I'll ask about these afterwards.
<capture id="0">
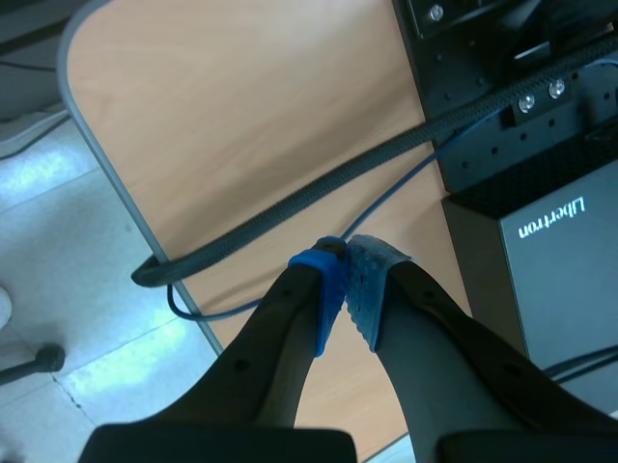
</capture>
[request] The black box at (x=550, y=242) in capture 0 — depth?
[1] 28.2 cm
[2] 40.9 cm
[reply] [1] 28.2 cm
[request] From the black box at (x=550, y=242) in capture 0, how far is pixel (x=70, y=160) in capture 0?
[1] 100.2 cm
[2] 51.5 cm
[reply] [1] 100.2 cm
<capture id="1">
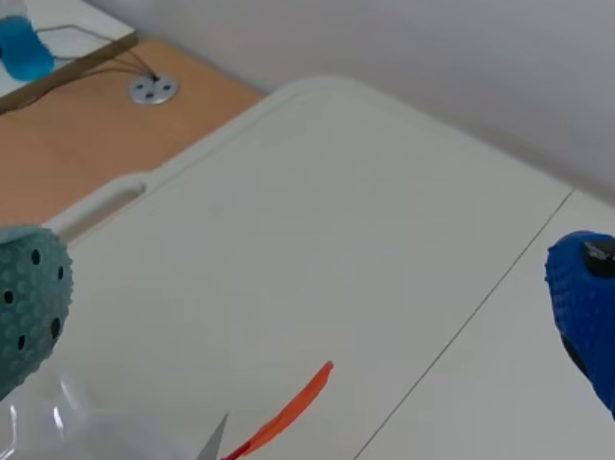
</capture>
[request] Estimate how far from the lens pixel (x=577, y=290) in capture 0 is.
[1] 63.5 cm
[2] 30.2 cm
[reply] [2] 30.2 cm
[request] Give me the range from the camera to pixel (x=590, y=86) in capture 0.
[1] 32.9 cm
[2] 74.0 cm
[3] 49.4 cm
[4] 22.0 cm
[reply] [1] 32.9 cm
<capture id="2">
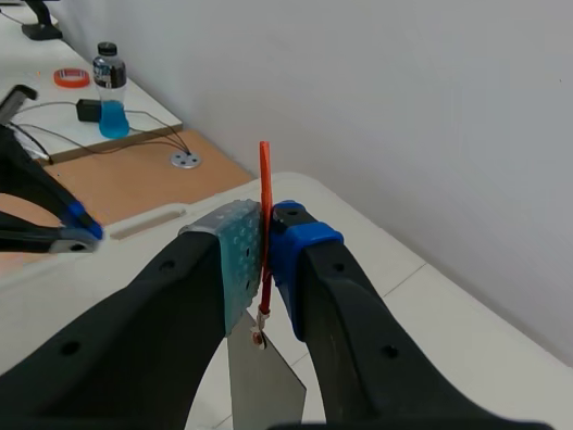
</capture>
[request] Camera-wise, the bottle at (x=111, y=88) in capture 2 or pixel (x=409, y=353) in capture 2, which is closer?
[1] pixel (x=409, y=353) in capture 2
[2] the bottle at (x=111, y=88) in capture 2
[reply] [1] pixel (x=409, y=353) in capture 2
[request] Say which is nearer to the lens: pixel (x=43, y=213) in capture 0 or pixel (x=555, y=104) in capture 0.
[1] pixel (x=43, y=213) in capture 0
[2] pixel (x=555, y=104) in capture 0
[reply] [2] pixel (x=555, y=104) in capture 0
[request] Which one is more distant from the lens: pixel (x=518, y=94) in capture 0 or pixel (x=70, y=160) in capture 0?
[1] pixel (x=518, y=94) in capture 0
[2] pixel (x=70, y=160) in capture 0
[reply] [2] pixel (x=70, y=160) in capture 0
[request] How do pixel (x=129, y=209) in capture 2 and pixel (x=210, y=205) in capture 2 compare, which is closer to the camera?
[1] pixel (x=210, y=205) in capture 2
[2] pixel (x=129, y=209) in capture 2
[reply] [1] pixel (x=210, y=205) in capture 2
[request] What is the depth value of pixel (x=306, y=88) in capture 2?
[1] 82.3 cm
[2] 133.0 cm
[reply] [1] 82.3 cm
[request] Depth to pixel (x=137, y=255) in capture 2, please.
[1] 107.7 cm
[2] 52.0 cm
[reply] [2] 52.0 cm
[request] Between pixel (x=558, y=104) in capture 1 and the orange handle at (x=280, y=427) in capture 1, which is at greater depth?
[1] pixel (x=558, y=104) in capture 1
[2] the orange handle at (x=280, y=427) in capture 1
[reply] [1] pixel (x=558, y=104) in capture 1
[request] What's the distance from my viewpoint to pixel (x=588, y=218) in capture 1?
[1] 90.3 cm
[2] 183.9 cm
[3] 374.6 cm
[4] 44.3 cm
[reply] [4] 44.3 cm
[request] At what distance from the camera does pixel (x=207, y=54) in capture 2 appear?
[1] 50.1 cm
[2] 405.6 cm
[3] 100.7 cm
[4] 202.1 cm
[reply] [3] 100.7 cm
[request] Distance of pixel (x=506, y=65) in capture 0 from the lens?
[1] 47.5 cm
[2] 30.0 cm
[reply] [2] 30.0 cm
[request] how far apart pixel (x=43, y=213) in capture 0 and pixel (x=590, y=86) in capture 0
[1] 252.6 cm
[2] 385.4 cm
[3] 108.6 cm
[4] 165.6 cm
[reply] [3] 108.6 cm
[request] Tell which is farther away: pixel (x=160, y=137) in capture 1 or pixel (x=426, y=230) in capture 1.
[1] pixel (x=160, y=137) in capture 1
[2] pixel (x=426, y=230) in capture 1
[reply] [1] pixel (x=160, y=137) in capture 1
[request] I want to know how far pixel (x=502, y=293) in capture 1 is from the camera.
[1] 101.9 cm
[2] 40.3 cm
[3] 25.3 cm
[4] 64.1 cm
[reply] [2] 40.3 cm
